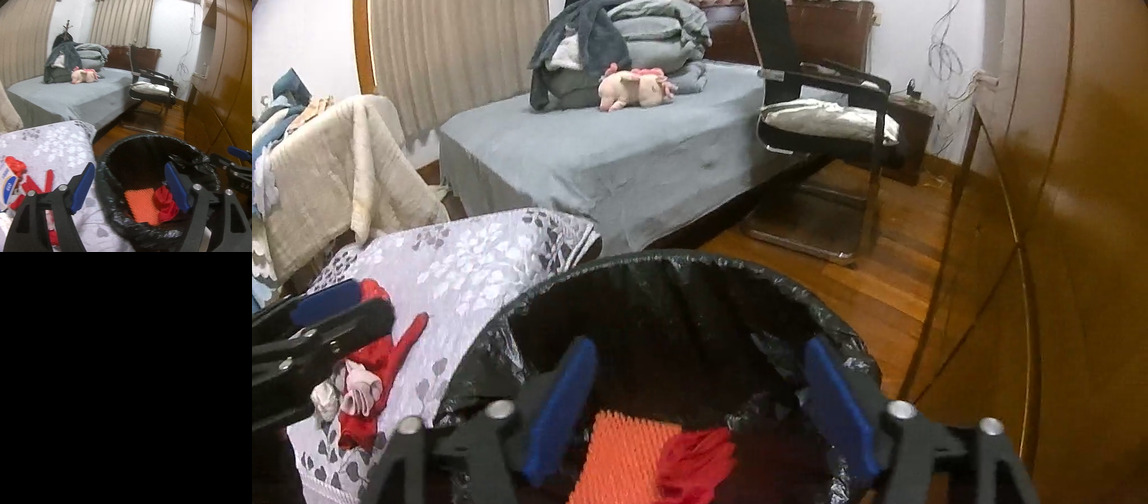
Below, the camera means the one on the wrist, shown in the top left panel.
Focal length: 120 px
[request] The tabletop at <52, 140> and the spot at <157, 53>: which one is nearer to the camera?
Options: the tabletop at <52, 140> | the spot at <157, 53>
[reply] the tabletop at <52, 140>
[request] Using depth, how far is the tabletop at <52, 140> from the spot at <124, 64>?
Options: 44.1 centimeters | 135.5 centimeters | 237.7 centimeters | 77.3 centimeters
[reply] 237.7 centimeters
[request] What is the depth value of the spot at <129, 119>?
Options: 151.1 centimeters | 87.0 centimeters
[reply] 151.1 centimeters
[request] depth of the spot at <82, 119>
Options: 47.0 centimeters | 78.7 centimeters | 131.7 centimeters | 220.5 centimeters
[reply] 78.7 centimeters
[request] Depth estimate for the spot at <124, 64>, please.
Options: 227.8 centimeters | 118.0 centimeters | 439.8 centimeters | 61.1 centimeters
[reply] 227.8 centimeters
